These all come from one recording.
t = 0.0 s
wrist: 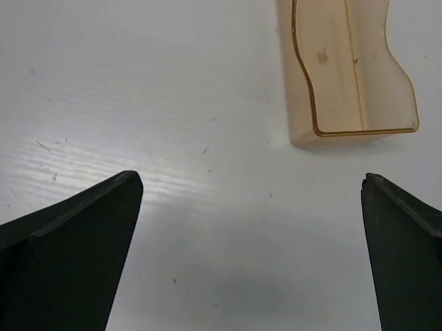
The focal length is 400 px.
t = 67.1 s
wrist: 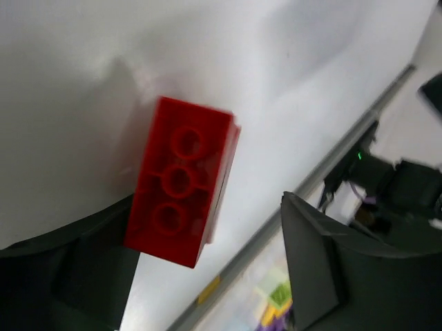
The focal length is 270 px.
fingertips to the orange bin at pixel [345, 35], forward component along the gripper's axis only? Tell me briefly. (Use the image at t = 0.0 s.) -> Roughly 21.2 cm ahead of the tips.
